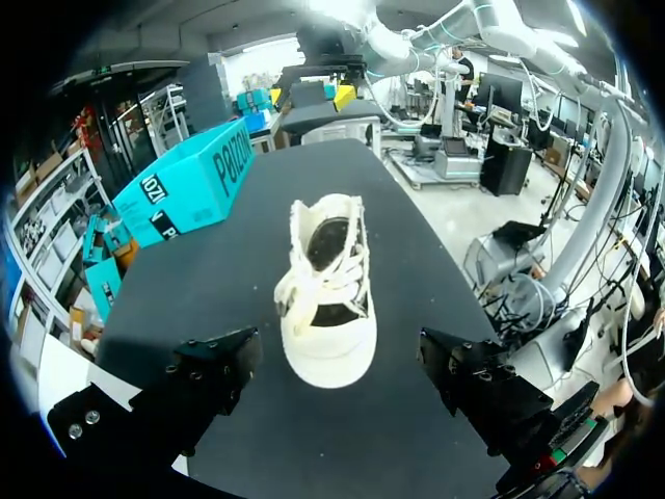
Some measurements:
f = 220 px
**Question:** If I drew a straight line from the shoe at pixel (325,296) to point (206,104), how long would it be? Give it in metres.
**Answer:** 1.923 m

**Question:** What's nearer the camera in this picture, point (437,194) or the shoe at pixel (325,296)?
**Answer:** The shoe at pixel (325,296)

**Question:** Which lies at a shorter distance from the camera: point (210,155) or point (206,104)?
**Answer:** Point (210,155)

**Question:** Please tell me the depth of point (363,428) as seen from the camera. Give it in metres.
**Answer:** 0.158 m

